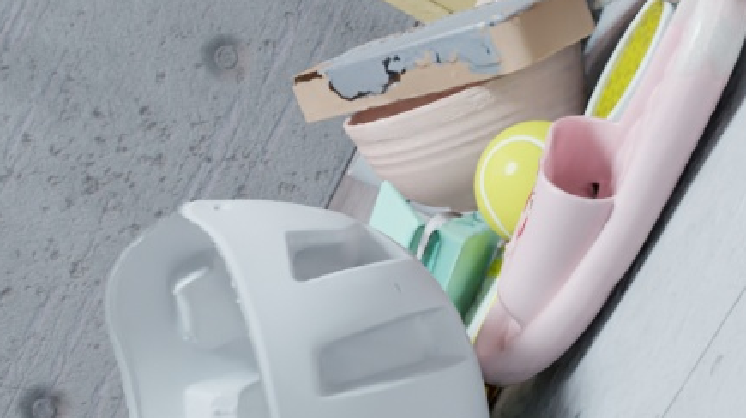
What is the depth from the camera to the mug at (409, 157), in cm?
124.1
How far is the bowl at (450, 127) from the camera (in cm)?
95.0
